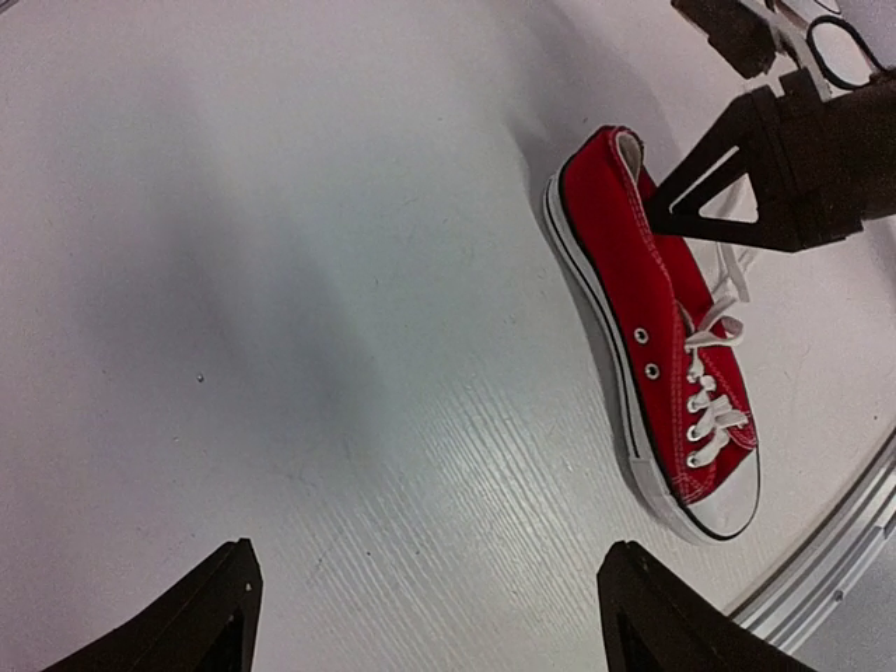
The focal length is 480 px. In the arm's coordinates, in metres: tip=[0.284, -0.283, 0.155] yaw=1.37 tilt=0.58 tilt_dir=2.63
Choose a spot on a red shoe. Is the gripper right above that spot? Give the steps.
Red shoe: pixel (692, 444)
Going straight down, the gripper lands at: (382, 454)
Offset right in the image ≈ 0.155 m
Offset up in the image ≈ 0.003 m
Image right, in the arm's axes = (cos(yaw), sin(yaw)) = (cos(1.37), sin(1.37)) = (0.199, 0.980)
Image up, in the arm's axes = (-sin(yaw), cos(yaw)) = (-0.980, 0.199)
Move = offset right * image right + offset up * image up = 0.155 * (0.199, 0.980) + 0.003 * (-0.980, 0.199) = (0.028, 0.152) m
Goal = tip + move = (0.284, -0.283) + (0.028, 0.152) = (0.312, -0.131) m
Distance to move = sqrt(0.028^2 + 0.152^2) = 0.155 m
Lined up (within 0.02 m)? 0.155 >= 0.02, so no
